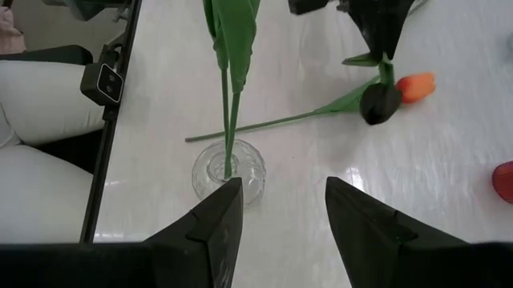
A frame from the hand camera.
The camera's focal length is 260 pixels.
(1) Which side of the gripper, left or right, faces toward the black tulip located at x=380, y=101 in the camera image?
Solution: right
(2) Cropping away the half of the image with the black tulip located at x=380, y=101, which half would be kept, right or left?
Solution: left
